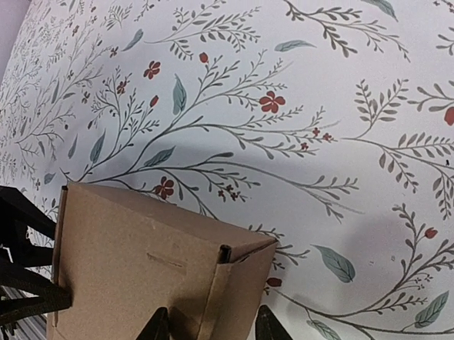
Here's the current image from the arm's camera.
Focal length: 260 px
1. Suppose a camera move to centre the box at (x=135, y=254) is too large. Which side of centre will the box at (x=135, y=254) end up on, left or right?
Right.
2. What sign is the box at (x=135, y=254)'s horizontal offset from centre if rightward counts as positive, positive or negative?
Negative.
